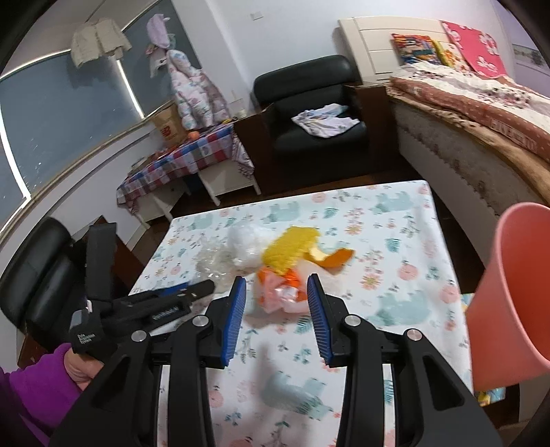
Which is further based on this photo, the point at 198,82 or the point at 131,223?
the point at 131,223

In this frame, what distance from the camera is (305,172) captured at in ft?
4.061

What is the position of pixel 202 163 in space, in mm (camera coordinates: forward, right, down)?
(1324, -492, -426)

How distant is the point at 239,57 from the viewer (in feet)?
4.461

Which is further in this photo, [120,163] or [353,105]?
[120,163]

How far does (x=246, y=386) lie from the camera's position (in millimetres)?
160

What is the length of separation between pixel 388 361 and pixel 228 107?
183.1cm

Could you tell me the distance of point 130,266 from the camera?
91.1 centimetres

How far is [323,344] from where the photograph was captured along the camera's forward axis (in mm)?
72

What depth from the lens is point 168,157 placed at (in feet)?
4.323

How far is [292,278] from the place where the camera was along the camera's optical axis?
0.192 meters

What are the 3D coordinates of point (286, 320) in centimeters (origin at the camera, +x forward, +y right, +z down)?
(20.8, 1.1, 9.9)

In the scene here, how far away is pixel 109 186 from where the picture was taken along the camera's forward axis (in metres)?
1.454

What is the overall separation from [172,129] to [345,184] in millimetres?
1379

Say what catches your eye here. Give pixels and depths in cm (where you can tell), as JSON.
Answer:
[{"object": "orange wrapper", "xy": [278, 289], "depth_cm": 19.2}, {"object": "pink bucket", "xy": [516, 303]}]

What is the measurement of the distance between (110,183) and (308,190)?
1.730m

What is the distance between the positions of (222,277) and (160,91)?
2278 millimetres
